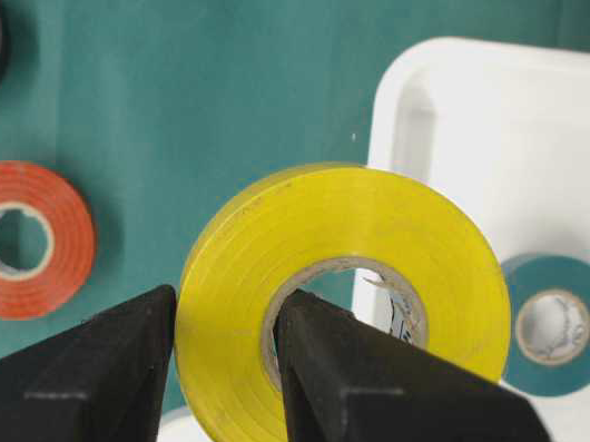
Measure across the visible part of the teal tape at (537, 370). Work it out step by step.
Real size ≈ 6.7 cm
Edges: (546, 255), (546, 395)
Size in the image = 395 − 255 = 140 px
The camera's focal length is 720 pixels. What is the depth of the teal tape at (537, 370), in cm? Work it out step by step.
Distance from the camera = focal length × real size / size in the image = 720 × 6.7 / 140 = 34.5 cm
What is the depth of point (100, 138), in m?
0.341
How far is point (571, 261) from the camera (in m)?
0.343
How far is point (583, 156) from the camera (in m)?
0.357
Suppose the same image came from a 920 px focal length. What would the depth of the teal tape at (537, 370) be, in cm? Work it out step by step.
Distance from the camera = focal length × real size / size in the image = 920 × 6.7 / 140 = 44.0 cm
